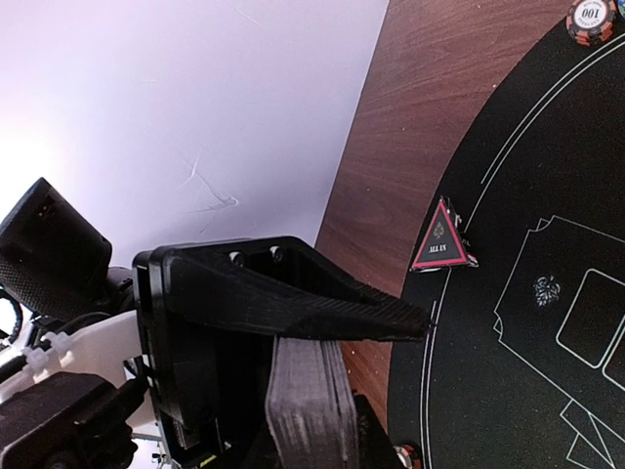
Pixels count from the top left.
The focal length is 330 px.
* **3D dist the point at (x=531, y=41) to the point at (x=539, y=193) (cm):** 13.0
* **distance camera to the point at (x=539, y=193) (cm):** 17.9
* **estimated depth of the point at (x=531, y=41) (cm):** 19.4
* **the point at (x=200, y=337) distance to camera (cm):** 11.0
* **the point at (x=87, y=403) camera range (cm):** 7.2
* **distance between the point at (x=442, y=213) and the point at (x=200, y=337) (cm):** 20.6
